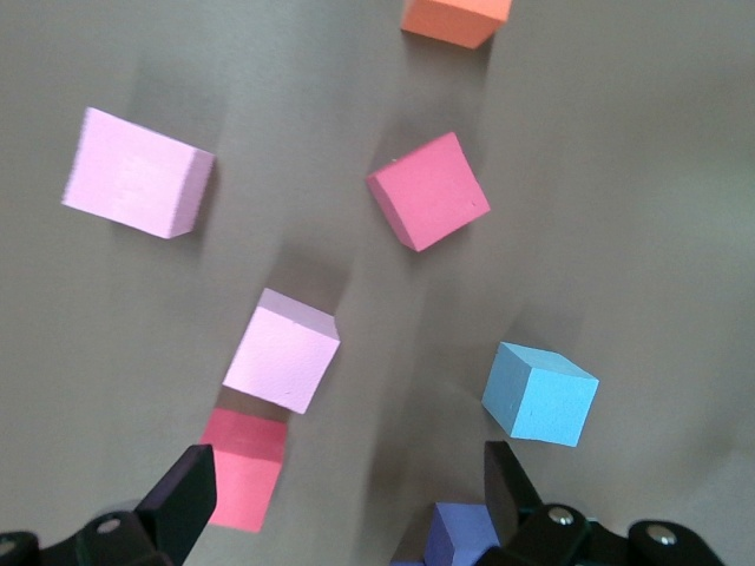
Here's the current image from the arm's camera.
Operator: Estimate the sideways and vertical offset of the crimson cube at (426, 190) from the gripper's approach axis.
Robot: It's 1.7 inches to the right and 4.1 inches up in the gripper's frame.
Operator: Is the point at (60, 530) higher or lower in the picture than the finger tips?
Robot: The point at (60, 530) is lower in the picture.
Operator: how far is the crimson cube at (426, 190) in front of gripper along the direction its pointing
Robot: About 5.9 inches along the axis.
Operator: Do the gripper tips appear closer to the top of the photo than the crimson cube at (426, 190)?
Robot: No.
